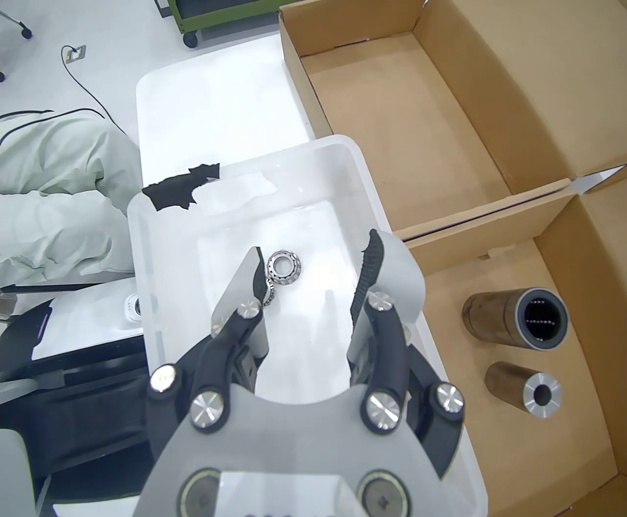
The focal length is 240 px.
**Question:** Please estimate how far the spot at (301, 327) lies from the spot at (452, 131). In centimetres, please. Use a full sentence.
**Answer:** In the real scene, the spot at (301, 327) and the spot at (452, 131) are separated by 30.5 centimetres, point to point.

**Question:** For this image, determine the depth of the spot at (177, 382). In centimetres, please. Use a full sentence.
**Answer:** The distance from the camera to the spot at (177, 382) is 6.9 centimetres.

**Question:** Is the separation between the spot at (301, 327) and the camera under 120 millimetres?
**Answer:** no

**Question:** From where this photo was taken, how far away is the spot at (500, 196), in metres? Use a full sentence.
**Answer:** The range from the camera to the spot at (500, 196) is 0.262 metres.

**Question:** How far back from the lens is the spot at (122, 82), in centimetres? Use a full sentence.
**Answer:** In camera coordinates, the spot at (122, 82) has a depth of 111.9 centimetres.

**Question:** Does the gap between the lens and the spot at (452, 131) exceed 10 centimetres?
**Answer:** yes

